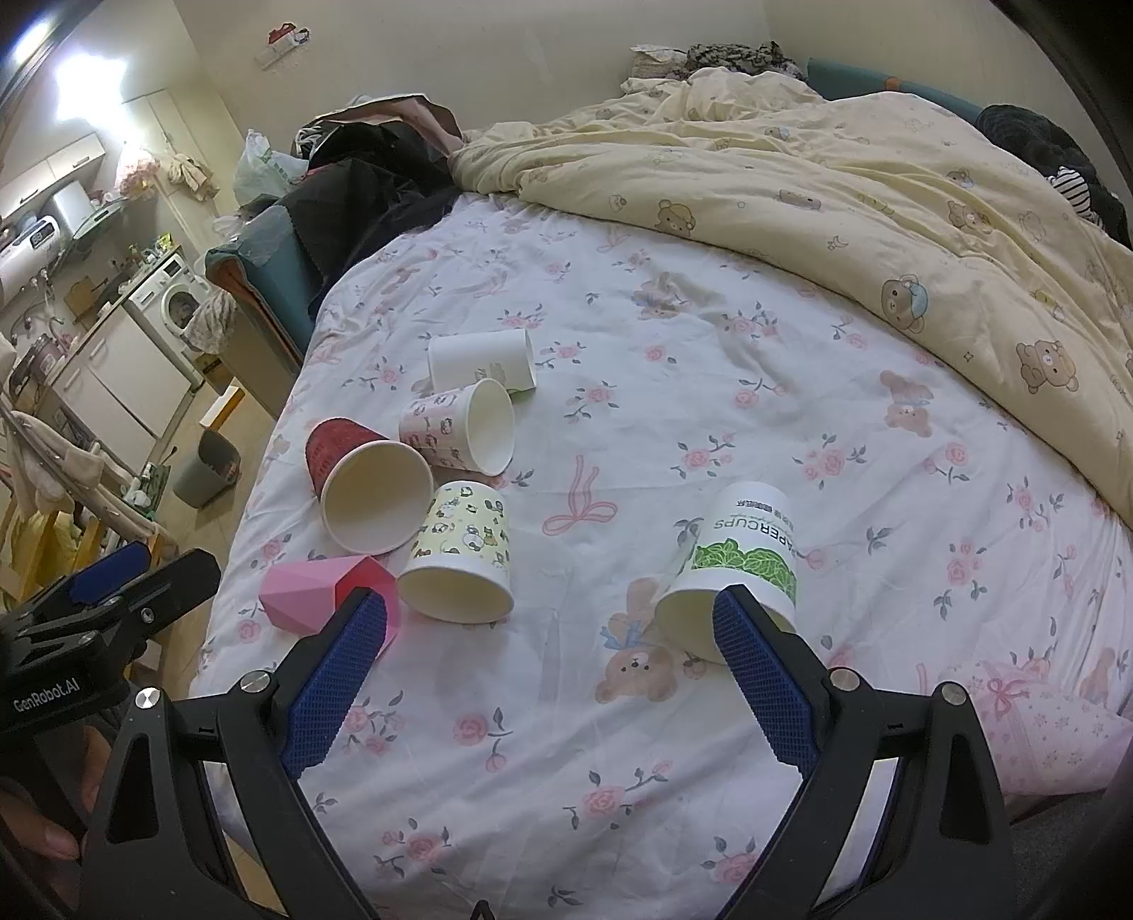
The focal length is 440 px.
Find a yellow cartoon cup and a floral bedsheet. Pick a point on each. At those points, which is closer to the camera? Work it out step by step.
Yellow cartoon cup: at (458, 570), depth: about 22.0 cm
Floral bedsheet: at (509, 761), depth: about 19.9 cm
Compare the depths: 19.9 < 22.0
Closer: floral bedsheet
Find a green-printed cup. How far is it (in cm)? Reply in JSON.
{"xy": [745, 544], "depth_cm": 18.6}
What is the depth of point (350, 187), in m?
0.720
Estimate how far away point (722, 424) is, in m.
0.303
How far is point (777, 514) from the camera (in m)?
0.200
